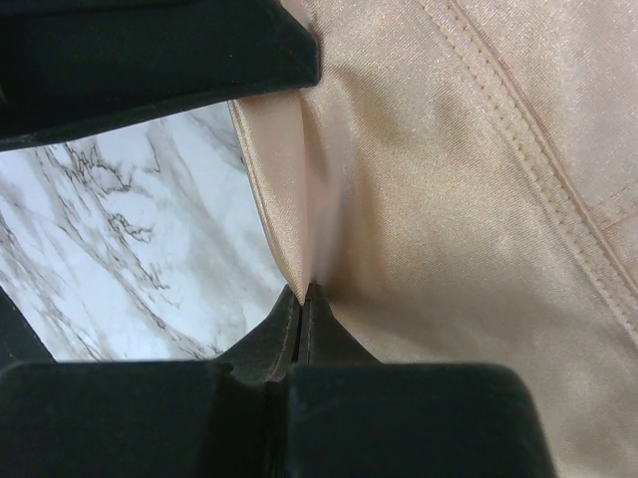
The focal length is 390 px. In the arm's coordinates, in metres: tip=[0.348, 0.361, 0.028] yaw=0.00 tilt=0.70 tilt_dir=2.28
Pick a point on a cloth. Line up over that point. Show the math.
Cloth: at (451, 181)
Going straight down, the gripper lands at: (317, 283)
Gap right in the picture: about 0.048 m
Gap up in the picture: about 0.046 m
Picture right, in the arm's axes = (cos(yaw), sin(yaw)) = (cos(0.00), sin(0.00)) = (1.000, 0.000)
Picture up, in the arm's axes = (-sin(yaw), cos(yaw)) = (0.000, 1.000)
Move = gap right * picture right + gap up * picture up = 0.048 * (1.000, 0.000) + 0.046 * (0.000, 1.000) = (0.048, 0.046) m
Target = tip + move = (0.348, 0.361) + (0.048, 0.046) = (0.396, 0.407) m
Length of the move = sqrt(0.048^2 + 0.046^2) = 0.066 m
Lined up to begin with (within 0.02 m)? 0.066 >= 0.02, so no
